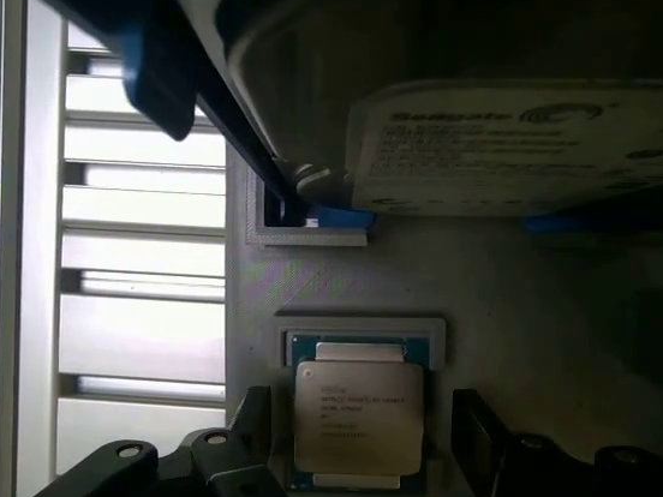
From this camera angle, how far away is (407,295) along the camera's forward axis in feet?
0.54

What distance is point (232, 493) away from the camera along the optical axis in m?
0.08

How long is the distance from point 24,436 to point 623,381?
22.2 centimetres

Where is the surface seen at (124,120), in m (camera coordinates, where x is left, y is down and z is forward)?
(0.076, -0.047, 0.174)

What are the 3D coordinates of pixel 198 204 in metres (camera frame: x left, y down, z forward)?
(0.049, -0.016, 0.173)

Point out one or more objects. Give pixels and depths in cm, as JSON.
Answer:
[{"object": "hard drive", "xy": [515, 139], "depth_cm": 6.1}, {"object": "cpu", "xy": [358, 419], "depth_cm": 15.2}]

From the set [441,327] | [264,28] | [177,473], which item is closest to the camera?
[264,28]

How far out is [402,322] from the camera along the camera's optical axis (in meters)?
0.16

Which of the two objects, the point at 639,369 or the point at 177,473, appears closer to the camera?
the point at 177,473

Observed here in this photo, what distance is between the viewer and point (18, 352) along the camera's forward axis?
176mm

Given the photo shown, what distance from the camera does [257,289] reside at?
0.17 meters

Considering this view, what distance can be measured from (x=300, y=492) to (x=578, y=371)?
106 millimetres

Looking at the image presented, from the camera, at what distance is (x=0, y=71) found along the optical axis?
0.568 ft

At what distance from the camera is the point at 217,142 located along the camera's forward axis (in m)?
0.17

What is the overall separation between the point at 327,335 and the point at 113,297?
0.273 ft

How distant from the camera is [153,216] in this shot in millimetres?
174

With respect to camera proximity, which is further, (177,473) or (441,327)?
(441,327)

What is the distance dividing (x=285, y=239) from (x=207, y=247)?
56 mm
